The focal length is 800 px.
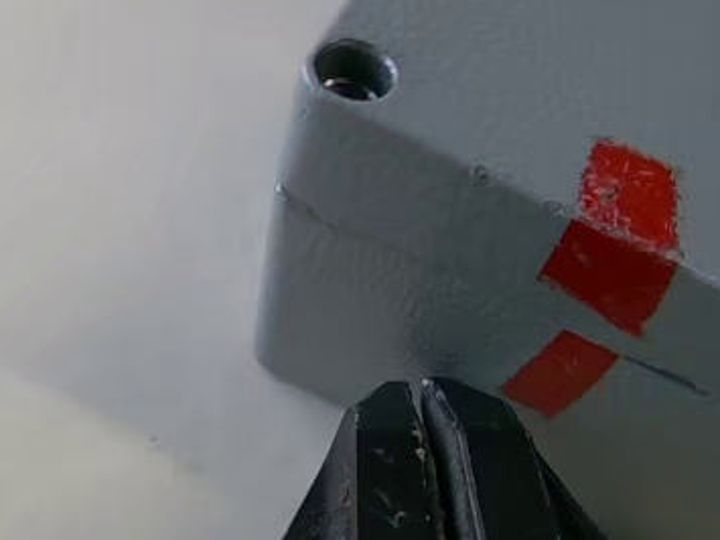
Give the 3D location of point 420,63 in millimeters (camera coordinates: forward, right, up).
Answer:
(76, 6, 19)

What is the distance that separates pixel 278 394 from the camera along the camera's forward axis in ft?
0.41

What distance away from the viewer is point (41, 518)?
0.352 feet

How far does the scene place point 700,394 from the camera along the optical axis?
0.262ft

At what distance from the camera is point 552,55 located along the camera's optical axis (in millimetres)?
82

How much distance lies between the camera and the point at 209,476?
0.377 feet

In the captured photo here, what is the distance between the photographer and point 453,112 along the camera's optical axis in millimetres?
73

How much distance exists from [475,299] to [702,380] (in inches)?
0.93

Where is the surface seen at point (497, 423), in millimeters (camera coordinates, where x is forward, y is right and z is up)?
(82, 14, -16)

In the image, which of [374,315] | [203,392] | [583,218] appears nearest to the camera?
[583,218]

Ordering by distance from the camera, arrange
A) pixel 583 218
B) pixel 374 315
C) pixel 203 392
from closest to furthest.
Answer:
1. pixel 583 218
2. pixel 374 315
3. pixel 203 392

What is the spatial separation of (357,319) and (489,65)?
0.03m

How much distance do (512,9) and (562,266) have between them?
2.8 cm

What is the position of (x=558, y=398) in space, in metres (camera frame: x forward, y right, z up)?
(0.090, 0.023, -0.015)

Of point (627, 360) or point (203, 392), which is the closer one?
point (627, 360)

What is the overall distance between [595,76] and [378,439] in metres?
0.04

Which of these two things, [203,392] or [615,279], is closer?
[615,279]

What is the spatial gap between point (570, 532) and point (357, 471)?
0.02 meters

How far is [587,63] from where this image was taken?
8.2 cm

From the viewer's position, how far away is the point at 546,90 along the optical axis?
0.08m

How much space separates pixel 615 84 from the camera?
0.08 metres

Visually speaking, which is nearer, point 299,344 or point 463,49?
point 463,49
